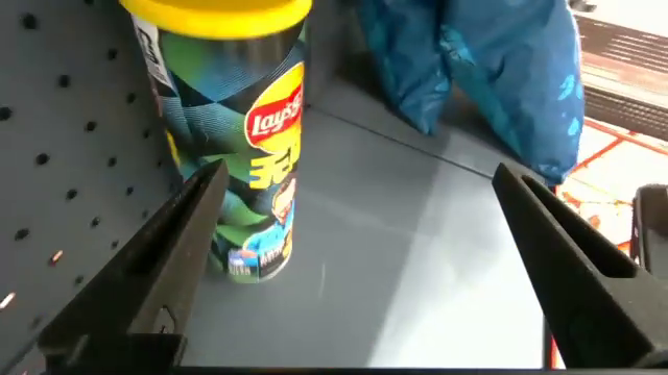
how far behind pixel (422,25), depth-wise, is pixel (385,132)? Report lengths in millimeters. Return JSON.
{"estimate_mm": 52}
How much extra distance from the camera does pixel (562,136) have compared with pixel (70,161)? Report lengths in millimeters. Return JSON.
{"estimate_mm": 199}
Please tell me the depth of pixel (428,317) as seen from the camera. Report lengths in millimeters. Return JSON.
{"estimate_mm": 257}
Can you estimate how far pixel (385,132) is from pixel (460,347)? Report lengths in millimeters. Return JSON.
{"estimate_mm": 231}
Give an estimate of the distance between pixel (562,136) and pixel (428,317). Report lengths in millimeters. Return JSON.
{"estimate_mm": 247}
